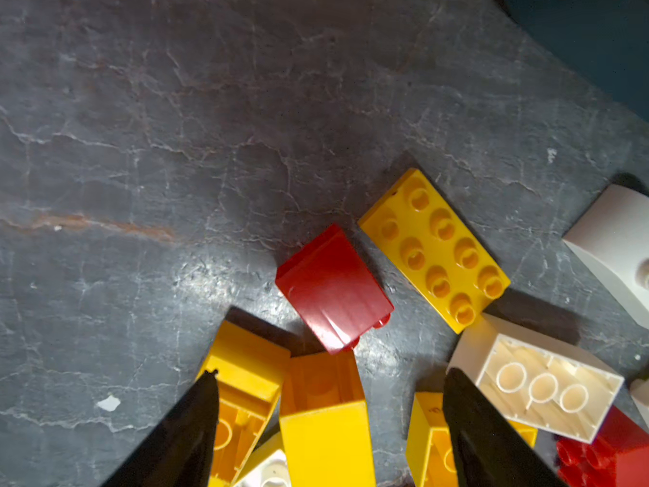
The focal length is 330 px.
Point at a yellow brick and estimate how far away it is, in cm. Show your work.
Position in the image: (413, 226)
Edge pixels: (385, 194), (486, 305)
Apparent span = √((486 - 385)² + (305 - 194)²) = 150 px
Actual span ≈ 6.4 cm
Depth = focal length · actual span / apparent span = 330 · 6.4 / 150 = 14.1 cm
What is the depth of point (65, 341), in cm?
13.5
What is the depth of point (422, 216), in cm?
13.1
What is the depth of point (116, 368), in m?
0.139
